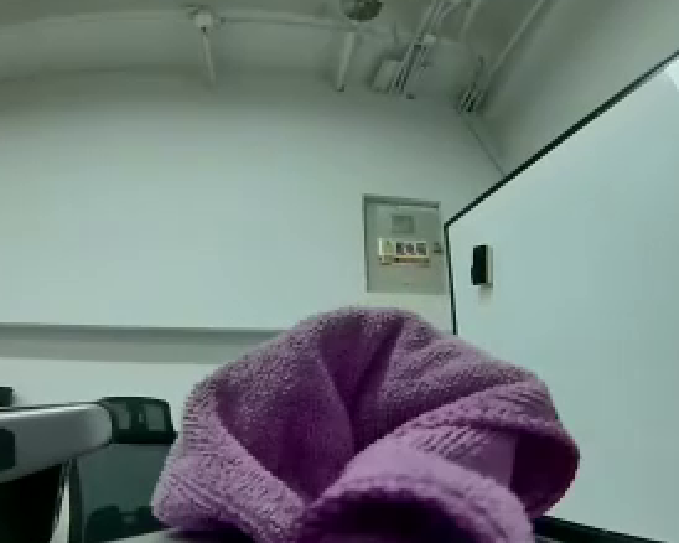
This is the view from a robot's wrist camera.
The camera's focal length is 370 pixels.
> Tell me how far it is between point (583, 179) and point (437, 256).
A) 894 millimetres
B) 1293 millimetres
B
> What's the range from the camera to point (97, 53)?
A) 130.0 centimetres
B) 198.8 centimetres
B
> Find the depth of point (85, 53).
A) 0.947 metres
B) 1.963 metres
B
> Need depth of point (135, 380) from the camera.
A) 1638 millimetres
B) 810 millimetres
A
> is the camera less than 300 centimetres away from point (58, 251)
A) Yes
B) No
A
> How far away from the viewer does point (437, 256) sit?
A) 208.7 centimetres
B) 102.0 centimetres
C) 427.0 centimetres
A
